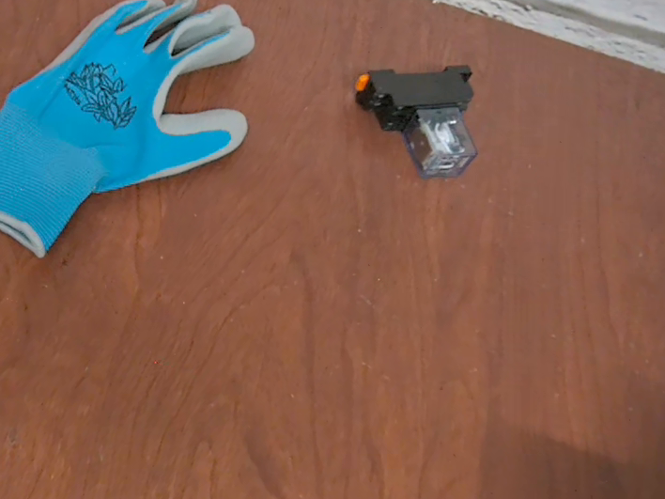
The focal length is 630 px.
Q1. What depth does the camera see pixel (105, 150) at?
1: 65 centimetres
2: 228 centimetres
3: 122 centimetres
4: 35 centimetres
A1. 4

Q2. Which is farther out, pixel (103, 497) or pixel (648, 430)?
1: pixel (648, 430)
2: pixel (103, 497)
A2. 1

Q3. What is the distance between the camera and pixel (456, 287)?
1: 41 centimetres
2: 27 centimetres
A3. 1

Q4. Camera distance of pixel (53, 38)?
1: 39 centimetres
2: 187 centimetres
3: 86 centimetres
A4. 1

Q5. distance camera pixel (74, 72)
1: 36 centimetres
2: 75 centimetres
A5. 1

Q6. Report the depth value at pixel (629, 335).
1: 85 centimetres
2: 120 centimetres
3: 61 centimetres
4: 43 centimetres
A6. 4

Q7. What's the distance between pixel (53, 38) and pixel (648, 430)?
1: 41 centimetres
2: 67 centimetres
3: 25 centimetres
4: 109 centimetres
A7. 1

